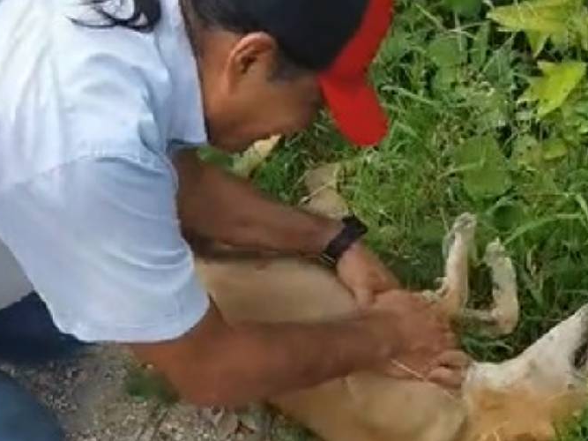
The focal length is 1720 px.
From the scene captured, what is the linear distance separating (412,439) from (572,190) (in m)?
0.59

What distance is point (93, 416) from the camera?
306cm

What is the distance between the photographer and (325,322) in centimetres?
270

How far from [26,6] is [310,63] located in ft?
1.31

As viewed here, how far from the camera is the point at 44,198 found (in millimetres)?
2217

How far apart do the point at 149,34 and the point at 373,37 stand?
30cm

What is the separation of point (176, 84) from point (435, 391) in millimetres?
732

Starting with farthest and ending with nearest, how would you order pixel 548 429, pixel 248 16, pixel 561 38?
pixel 561 38, pixel 548 429, pixel 248 16

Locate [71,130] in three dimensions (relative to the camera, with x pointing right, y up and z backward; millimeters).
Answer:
(-282, 115, -2187)

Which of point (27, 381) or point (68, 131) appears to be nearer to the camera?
point (68, 131)

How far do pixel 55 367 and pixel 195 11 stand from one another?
1.10m

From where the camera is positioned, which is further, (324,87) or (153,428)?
(153,428)

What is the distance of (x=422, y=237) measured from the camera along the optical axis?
3.12 metres

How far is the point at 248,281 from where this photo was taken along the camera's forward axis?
2.87 m

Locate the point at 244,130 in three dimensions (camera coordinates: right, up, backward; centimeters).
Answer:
(-7, 12, -236)

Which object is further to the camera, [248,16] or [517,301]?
[517,301]

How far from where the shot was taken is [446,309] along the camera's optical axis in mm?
2865

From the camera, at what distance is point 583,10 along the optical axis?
316cm

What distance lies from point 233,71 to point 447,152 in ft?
3.40

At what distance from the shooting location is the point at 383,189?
3.21 metres

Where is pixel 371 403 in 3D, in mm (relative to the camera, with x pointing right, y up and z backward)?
(125, -295, -2772)

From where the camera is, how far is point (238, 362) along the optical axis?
2470mm

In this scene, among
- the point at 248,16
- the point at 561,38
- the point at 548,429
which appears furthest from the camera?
the point at 561,38
